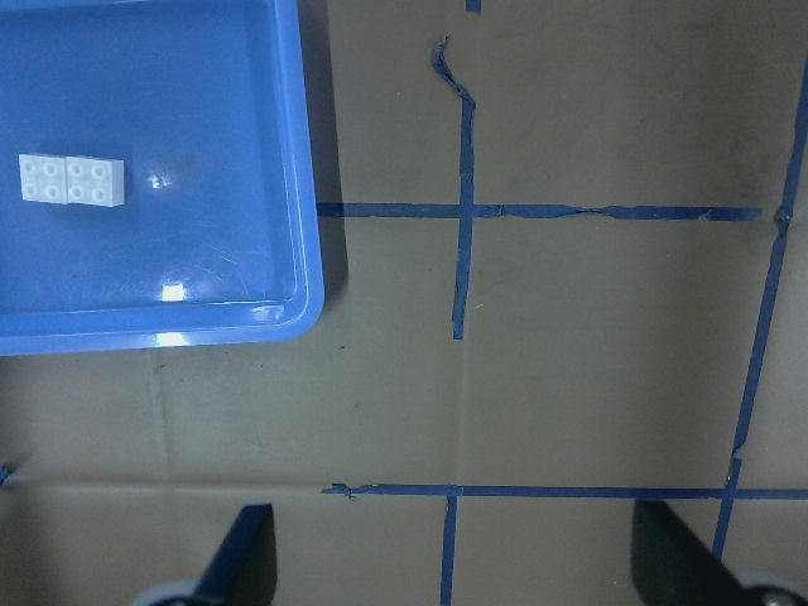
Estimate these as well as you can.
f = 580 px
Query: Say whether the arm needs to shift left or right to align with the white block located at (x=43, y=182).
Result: left
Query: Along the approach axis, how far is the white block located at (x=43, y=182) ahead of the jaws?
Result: 26.5 centimeters
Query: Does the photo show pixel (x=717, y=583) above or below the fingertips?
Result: below
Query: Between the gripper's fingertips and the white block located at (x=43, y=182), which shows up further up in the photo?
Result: the white block located at (x=43, y=182)
